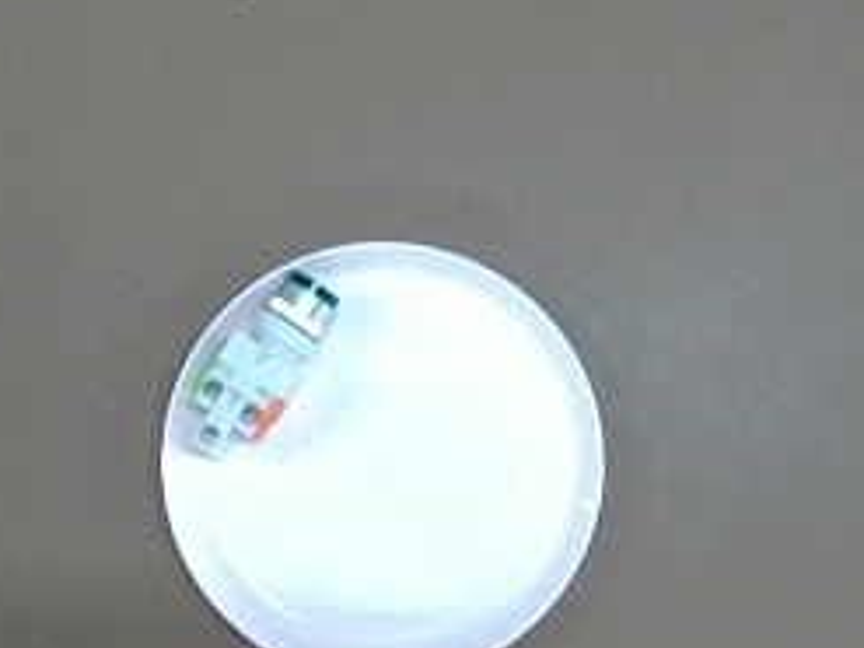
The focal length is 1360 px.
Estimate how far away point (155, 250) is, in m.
0.58
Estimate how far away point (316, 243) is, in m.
0.58
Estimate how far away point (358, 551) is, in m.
0.58
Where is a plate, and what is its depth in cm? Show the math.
Position in the image: (411, 520)
Opposite edges: (162, 462), (603, 462)
Size in pixels = 603 - 162 = 441 px
True size ≈ 18.6 cm
Depth = focal length * true size / size in pixels = 1360 * 18.6 / 441 = 57.4 cm
